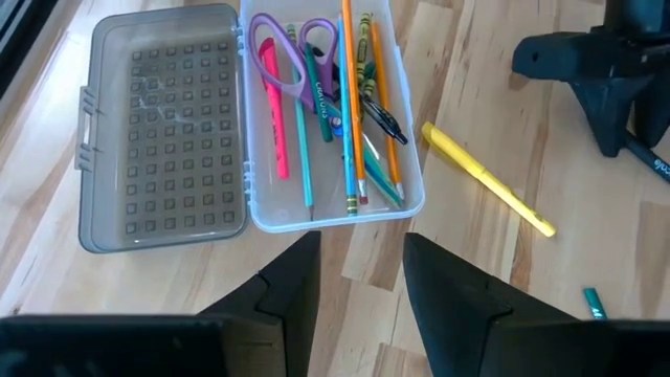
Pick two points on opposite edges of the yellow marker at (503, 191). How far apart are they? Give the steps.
Actual span ≈ 13.7 cm
Opposite edges: (423, 126), (555, 233)
Span in pixels = sqrt((555 - 423)^2 + (233 - 126)^2) = 170 px
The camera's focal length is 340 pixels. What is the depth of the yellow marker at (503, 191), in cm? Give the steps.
Depth = focal length * actual span / span in pixels = 340 * 13.7 / 170 = 27.4 cm
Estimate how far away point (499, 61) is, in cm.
31.9
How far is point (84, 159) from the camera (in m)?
0.28
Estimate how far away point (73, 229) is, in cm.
29.1
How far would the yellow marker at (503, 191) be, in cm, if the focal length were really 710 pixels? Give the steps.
Depth = focal length * actual span / span in pixels = 710 * 13.7 / 170 = 57.2 cm
